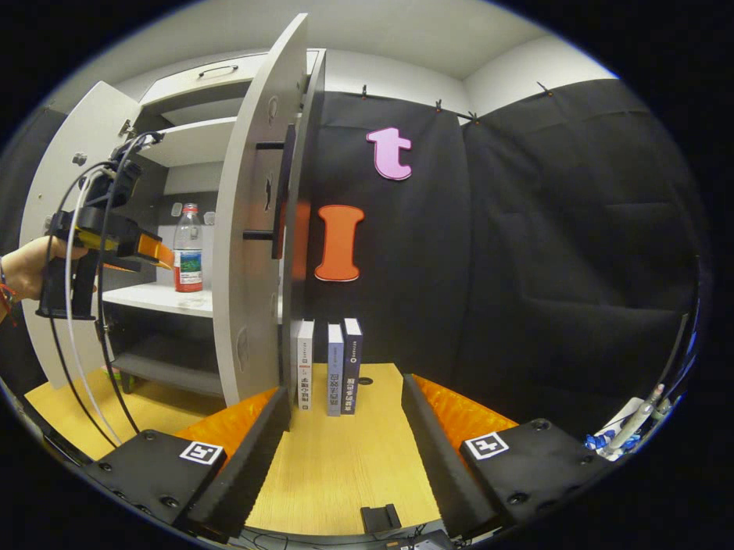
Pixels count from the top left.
<question>Depth estimate for the spot at column 236, row 254, please. (Unit: inches) Round it. Reply in plain English.</question>
<answer>I'd estimate 7 in.</answer>
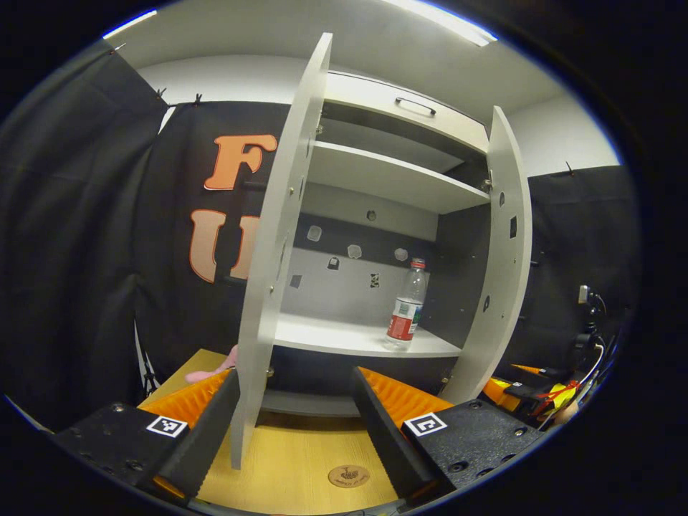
<question>Depth estimate for the spot at column 309, row 274, please. (Unit: inches) Round it. Reply in plain English.</question>
<answer>I'd estimate 27 in.</answer>
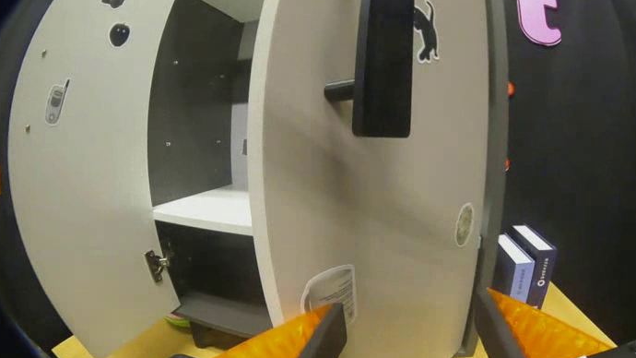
<question>Depth estimate for the spot at column 458, row 288, please. (Unit: inches) Round it. Reply in plain English.</question>
<answer>I'd estimate 11 in.</answer>
